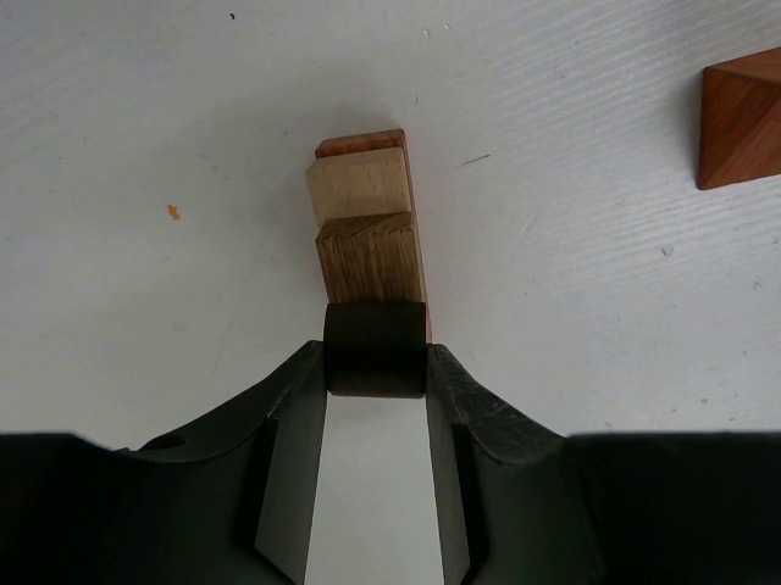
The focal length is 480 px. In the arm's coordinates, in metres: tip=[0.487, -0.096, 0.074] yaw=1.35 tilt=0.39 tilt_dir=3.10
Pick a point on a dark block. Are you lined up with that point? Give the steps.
Dark block: pixel (375, 349)
Where the gripper would land: (375, 351)
Offset right in the picture ≈ 0.001 m
Offset up in the picture ≈ 0.005 m
Picture right, in the arm's axes = (cos(yaw), sin(yaw)) = (cos(1.35), sin(1.35)) = (0.219, 0.976)
Picture up, in the arm's axes = (-sin(yaw), cos(yaw)) = (-0.976, 0.219)
Move = offset right × picture right + offset up × picture up = 0.001 × (0.219, 0.976) + 0.005 × (-0.976, 0.219) = (-0.005, 0.002) m
New position = tip + move = (0.487, -0.096) + (-0.005, 0.002) = (0.482, -0.094) m
Length of the move = √((-0.005)² + 0.002²) = 0.005 m
Lined up (within 0.02 m)? 0.005 < 0.02, so yes
